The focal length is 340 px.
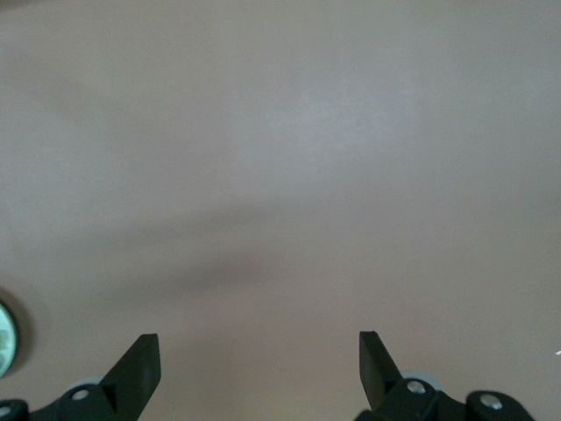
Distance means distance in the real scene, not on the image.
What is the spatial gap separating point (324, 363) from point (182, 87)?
0.57m

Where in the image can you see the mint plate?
[5, 337]

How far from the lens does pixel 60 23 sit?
1.806 ft

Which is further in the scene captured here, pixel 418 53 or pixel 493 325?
pixel 493 325

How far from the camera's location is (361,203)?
60.6 centimetres

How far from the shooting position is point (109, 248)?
61.0 cm

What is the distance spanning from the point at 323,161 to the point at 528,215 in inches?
15.32

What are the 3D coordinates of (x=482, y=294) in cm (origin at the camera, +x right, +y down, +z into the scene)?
(37.8, 15.6, 63.6)

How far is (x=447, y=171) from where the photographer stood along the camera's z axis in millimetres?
599

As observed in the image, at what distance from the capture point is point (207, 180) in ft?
1.95

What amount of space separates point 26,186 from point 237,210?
37.0cm

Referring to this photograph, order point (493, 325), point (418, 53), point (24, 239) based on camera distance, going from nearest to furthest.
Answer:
point (418, 53), point (24, 239), point (493, 325)

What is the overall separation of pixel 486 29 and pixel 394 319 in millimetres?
531

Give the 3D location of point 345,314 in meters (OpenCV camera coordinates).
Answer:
(0.119, 0.193, 0.638)

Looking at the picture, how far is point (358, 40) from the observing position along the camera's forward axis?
0.56 m

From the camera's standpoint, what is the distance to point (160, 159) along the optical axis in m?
0.59

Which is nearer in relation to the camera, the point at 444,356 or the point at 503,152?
the point at 503,152

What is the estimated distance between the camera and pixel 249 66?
0.57m
